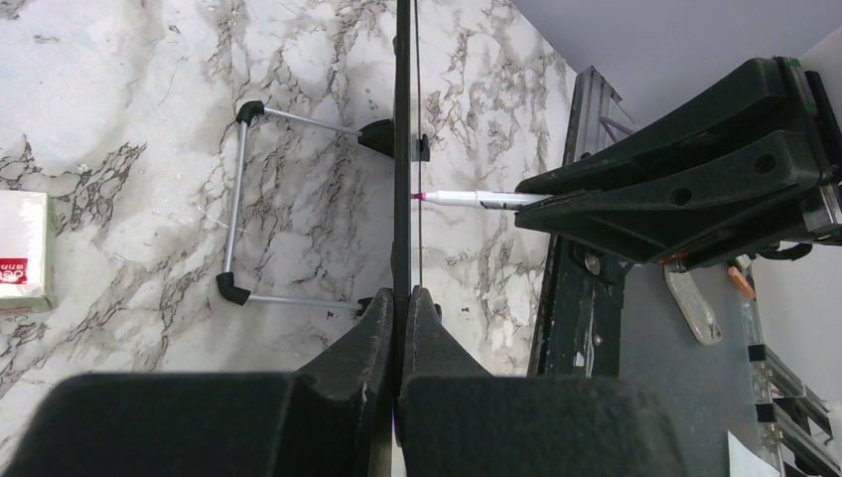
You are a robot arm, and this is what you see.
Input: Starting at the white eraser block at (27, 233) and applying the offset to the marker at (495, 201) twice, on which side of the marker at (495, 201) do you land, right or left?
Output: right
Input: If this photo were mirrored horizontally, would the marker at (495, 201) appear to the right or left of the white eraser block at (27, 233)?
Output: left
